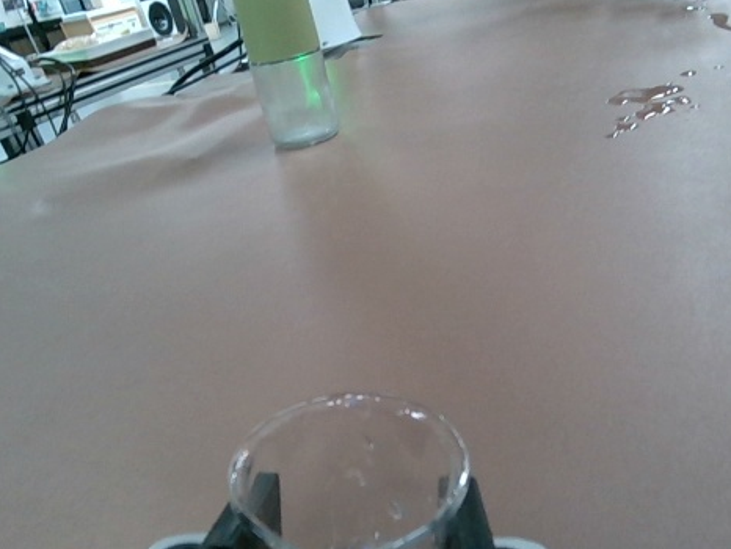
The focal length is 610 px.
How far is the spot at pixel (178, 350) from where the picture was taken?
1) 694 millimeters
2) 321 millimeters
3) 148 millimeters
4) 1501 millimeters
2
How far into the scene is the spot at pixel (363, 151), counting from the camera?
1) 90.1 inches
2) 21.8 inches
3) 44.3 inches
2
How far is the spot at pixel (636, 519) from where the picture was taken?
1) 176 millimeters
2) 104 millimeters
1
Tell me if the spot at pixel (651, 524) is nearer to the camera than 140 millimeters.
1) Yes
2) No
2
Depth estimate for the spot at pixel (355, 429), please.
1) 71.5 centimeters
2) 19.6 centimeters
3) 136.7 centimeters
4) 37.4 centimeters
2
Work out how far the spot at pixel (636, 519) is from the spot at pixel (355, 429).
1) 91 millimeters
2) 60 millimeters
1
